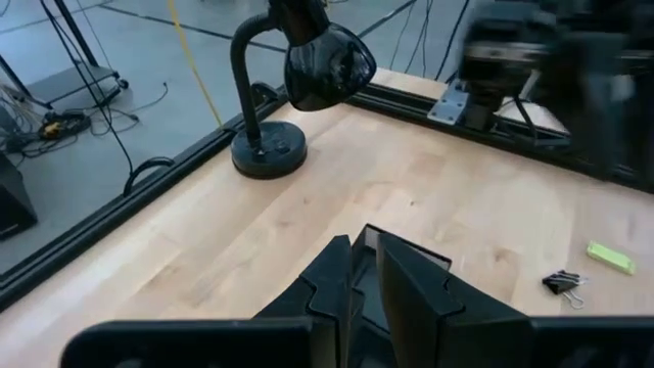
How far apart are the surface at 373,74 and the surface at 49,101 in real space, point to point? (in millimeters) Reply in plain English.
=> They're about 2742mm apart.
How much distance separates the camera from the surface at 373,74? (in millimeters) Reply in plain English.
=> I'd say 424mm.
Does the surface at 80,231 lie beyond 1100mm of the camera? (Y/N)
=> N
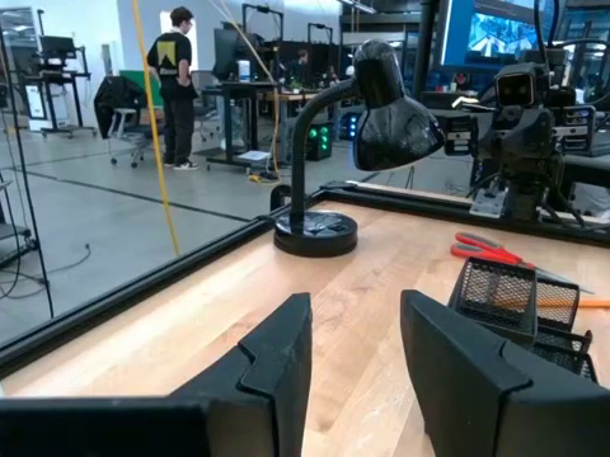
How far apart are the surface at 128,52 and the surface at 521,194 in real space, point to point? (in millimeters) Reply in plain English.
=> They're about 6482mm apart.
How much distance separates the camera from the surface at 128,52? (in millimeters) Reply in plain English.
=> I'd say 5938mm.
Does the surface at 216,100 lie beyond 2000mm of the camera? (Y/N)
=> Y
